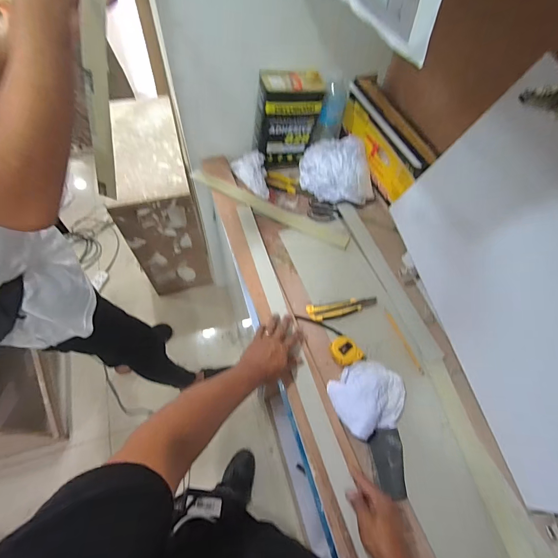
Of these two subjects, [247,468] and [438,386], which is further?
[247,468]

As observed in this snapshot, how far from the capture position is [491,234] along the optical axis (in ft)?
2.166

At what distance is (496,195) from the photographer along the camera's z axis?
2.075 ft

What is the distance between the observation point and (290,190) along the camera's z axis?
969mm

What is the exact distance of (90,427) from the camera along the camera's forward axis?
1.346 metres

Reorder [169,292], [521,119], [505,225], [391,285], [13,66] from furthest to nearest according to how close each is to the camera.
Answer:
[169,292] > [391,285] > [505,225] > [521,119] > [13,66]

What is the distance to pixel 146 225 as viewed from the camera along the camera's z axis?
122.4 cm

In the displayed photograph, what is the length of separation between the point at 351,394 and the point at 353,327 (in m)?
0.171

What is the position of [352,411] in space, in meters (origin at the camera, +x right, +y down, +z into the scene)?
(0.150, 0.271, 0.656)

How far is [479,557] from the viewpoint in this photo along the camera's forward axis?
0.576 metres

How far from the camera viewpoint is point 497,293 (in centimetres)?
67.9

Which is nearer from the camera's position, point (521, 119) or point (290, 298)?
point (521, 119)

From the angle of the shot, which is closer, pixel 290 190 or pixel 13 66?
pixel 13 66

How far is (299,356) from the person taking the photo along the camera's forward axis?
2.329ft

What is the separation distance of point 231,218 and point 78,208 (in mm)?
1351

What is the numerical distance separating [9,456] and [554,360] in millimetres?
1874

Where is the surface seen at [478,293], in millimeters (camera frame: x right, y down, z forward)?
(442, 33, 716)

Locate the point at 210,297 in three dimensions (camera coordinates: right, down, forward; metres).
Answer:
(-0.360, 0.100, 1.686)

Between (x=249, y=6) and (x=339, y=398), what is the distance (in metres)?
0.883

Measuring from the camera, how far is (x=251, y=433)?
1371mm

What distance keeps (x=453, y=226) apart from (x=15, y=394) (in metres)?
1.763

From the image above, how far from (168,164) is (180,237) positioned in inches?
11.19

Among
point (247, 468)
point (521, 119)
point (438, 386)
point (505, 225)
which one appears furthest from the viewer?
point (247, 468)
